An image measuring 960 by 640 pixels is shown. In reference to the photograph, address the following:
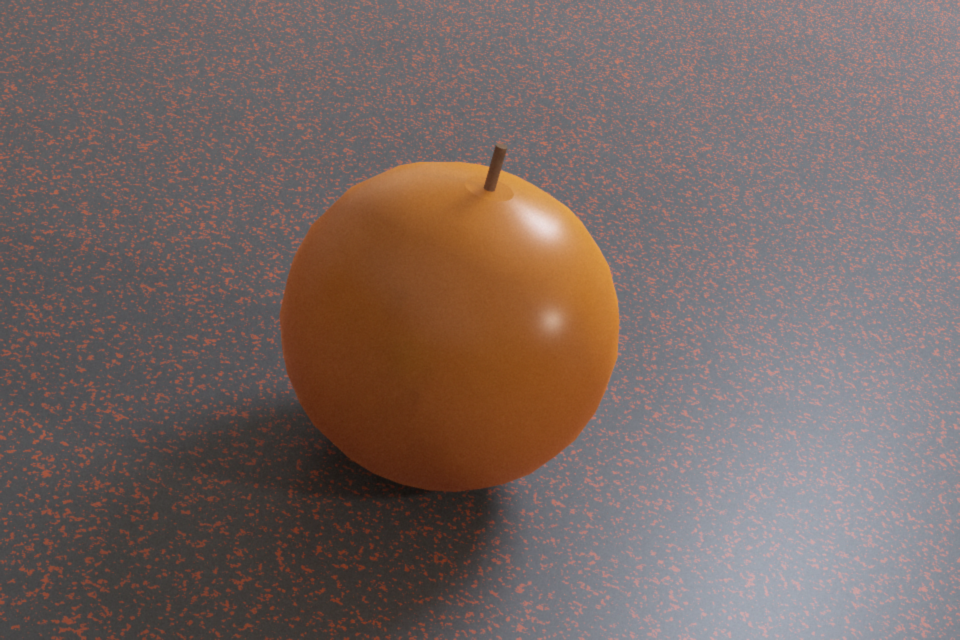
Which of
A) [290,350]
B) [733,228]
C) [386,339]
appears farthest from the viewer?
[733,228]

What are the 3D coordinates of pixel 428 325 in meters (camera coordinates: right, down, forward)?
(-0.010, 0.001, 0.312)

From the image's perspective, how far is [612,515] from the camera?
36.3 cm

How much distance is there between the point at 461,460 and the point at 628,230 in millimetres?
187

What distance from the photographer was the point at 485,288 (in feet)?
1.029

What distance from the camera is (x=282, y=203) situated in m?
0.452

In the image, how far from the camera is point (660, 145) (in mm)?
563

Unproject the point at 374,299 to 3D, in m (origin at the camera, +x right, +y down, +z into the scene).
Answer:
(-0.021, -0.004, 0.315)

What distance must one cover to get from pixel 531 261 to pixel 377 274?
0.103ft

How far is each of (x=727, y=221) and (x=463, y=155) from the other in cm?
9.0

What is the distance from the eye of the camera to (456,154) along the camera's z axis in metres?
0.511

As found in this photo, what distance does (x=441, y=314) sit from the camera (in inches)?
12.27

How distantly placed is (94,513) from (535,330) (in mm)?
97

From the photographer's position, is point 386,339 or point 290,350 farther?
point 290,350

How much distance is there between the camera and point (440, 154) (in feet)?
1.667

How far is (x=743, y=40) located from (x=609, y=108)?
137 millimetres

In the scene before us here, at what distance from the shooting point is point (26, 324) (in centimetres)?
36.8

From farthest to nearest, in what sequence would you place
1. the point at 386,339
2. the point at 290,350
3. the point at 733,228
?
1. the point at 733,228
2. the point at 290,350
3. the point at 386,339

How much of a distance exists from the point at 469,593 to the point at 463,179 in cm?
8.7

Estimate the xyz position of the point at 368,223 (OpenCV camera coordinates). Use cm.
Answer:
(-2.3, -2.0, 32.3)

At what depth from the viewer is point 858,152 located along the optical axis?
60.8 centimetres

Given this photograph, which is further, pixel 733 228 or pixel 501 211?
pixel 733 228
